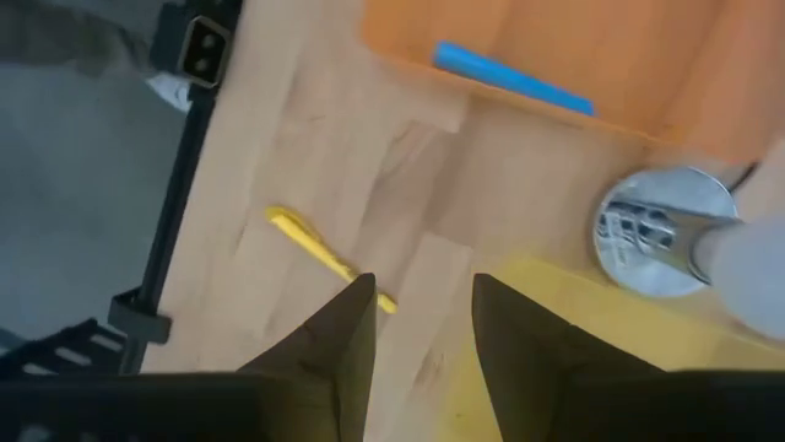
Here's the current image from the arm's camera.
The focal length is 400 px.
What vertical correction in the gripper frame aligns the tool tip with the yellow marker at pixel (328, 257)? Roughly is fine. 9 centimetres down.
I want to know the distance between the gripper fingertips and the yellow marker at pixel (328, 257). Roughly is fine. About 23 centimetres.
